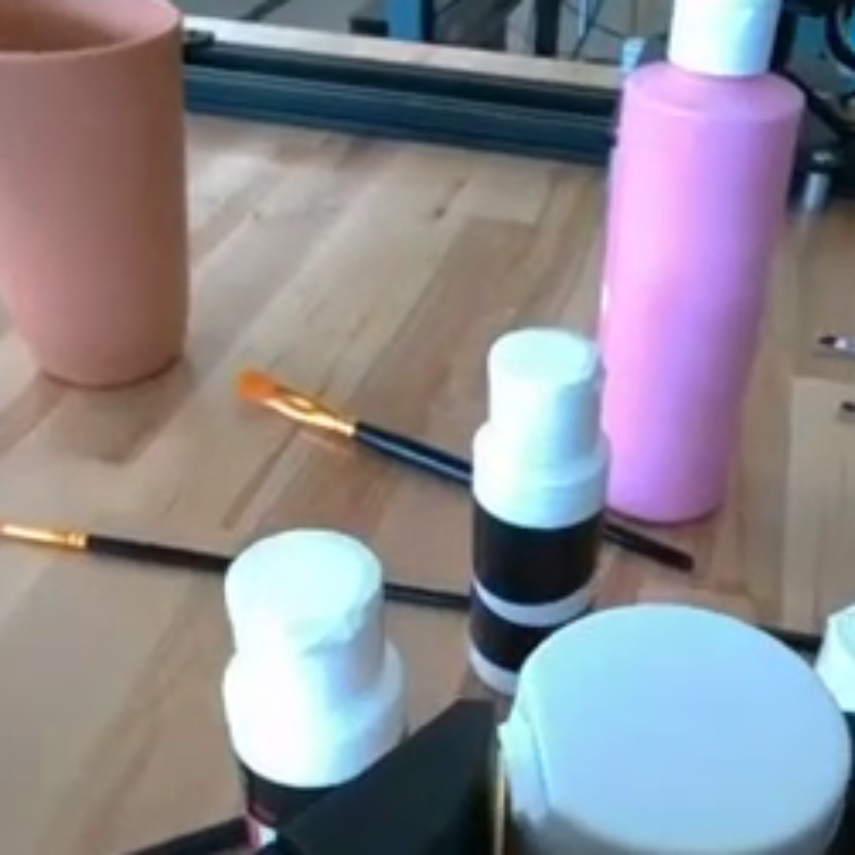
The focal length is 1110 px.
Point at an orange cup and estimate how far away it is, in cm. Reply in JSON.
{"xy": [49, 59], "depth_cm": 32.5}
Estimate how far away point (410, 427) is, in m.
0.41
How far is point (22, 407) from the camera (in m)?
0.40
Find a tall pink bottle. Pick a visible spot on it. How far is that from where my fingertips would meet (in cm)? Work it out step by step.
Where the fingertips would meet: pixel (661, 778), depth ~ 11.0 cm
Tall pink bottle: pixel (706, 103), depth ~ 28.3 cm
Ahead = object depth - fingertip depth = 28.3 - 11.0 = 17.3 cm
Right of the fingertips ~ 2.8 cm
Down from the fingertips ~ -14.3 cm
Distance = sqrt(ahead**2 + right**2 + down**2) = sqrt(17.3**2 + 2.8**2 + (-14.3)**2) = 22.6 cm
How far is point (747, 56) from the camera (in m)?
0.28
